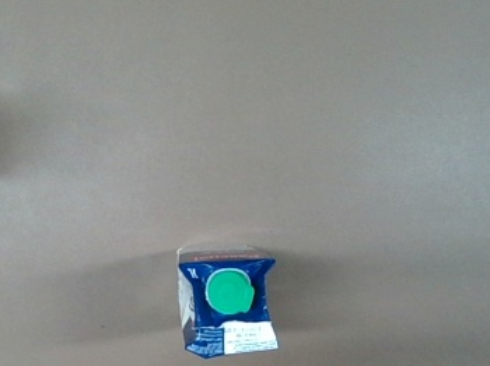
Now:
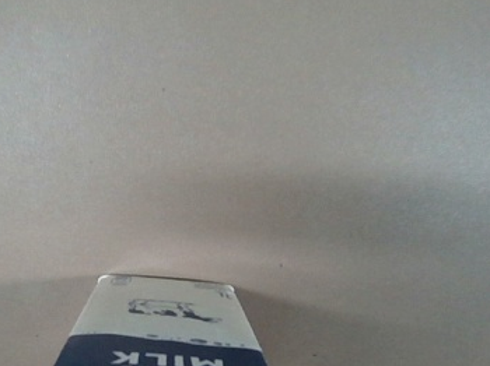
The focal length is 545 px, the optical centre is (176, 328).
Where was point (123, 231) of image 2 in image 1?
[187, 222]
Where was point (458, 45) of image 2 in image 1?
[339, 109]
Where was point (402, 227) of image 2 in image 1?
[330, 201]
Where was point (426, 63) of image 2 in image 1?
[325, 120]
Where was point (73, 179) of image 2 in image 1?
[159, 200]
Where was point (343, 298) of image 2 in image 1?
[306, 243]
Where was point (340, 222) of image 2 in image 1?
[297, 203]
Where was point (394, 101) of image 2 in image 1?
[313, 140]
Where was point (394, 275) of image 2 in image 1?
[331, 227]
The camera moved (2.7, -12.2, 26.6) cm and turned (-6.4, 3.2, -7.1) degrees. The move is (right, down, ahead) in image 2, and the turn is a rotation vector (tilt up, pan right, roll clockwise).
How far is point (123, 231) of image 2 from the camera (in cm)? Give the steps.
Same point in image 1: (187, 222)
Lens distortion: small
Corrected for the turn = (187, 222) rotated by (6.4, -3.2, 7.1) degrees = (174, 158)
Shift in y = 158 - 231 = -73 px
Pixels from centre = 158 - 328 = -170 px
Depth = (focal length · move down - pixels from centre · move ahead) / shift = (545 · (-12.2) - (-170) · 26.6) / (-73) = (-6649 - (-4522)) / (-73) = -2127 / (-73) = 29.1 cm
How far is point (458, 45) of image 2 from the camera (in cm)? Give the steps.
Same point in image 1: (339, 109)
Lens distortion: small
Corrected for the turn = (339, 109) rotated by (6.4, -3.2, 7.1) degrees = (344, 61)
Shift in x = 344 - 458 = -114 px
Pixels from centre = 344 - 176 = 168 px
Depth = (focal length · move right - pixels from centre · move ahead) / shift = (545 · 2.7 - 168 · 26.6) / (-114) = (1471.5 - 4468.8) / (-114) = -2997.3 / (-114) = 26.3 cm
